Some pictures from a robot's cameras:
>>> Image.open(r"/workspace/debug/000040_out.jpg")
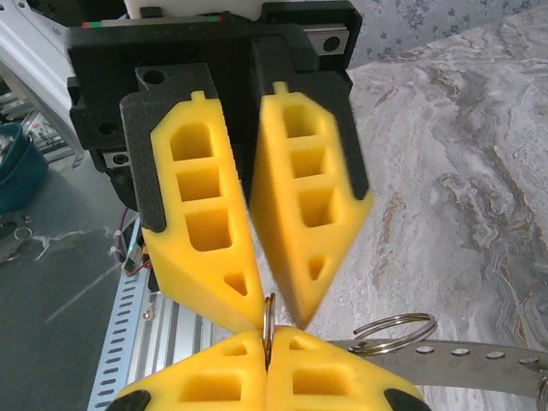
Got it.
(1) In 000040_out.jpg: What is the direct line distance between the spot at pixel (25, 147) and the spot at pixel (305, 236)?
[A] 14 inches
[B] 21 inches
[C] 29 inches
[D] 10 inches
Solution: C
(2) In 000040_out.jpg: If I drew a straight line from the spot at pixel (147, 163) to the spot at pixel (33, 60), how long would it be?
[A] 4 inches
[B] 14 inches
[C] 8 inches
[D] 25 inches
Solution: B
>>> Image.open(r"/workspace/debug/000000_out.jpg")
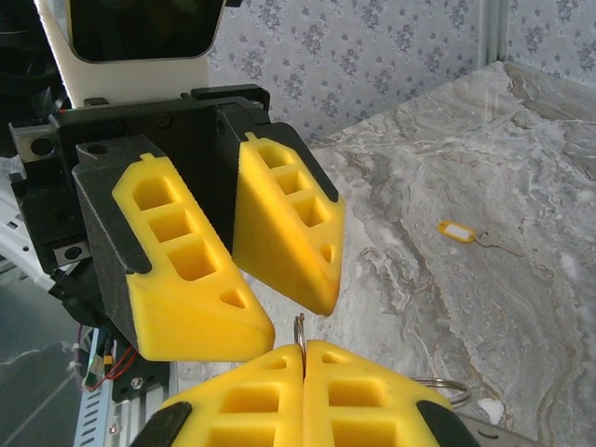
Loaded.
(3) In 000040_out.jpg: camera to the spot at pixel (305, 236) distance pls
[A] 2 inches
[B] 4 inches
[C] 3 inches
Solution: B
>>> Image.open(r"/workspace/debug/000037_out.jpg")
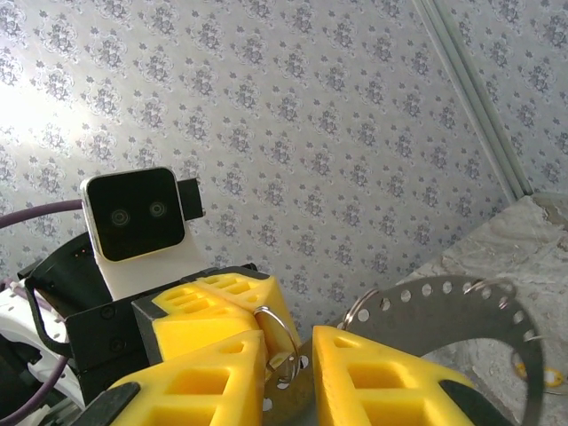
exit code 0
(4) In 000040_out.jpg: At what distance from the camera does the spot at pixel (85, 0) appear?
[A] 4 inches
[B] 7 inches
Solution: B
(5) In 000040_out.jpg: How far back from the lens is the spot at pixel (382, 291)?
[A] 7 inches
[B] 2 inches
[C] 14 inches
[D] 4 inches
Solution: C
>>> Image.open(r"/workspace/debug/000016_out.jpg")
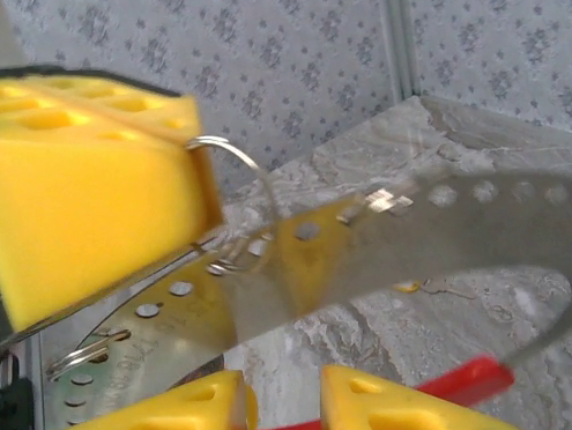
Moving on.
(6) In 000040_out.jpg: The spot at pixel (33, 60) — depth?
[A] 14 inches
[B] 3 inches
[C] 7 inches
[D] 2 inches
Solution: A
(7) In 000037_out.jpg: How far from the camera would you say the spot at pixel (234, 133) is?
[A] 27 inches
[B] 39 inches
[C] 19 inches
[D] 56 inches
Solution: A
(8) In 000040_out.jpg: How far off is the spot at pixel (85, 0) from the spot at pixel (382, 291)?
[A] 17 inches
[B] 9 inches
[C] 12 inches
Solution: C
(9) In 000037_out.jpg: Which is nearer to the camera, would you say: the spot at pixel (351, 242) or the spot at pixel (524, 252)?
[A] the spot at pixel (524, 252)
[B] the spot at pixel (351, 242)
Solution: A
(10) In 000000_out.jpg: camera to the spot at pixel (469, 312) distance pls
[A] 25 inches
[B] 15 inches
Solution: B
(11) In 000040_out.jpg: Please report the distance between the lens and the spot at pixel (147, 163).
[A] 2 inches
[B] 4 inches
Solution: B
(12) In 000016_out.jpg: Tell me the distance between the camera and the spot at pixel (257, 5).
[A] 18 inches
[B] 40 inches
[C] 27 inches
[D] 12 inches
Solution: C
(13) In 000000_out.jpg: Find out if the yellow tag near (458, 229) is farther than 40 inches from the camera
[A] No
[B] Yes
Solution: A
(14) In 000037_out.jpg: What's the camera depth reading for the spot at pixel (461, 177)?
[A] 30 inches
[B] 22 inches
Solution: A
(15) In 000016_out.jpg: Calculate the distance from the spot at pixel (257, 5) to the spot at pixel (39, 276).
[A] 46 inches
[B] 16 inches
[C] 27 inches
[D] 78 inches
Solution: C
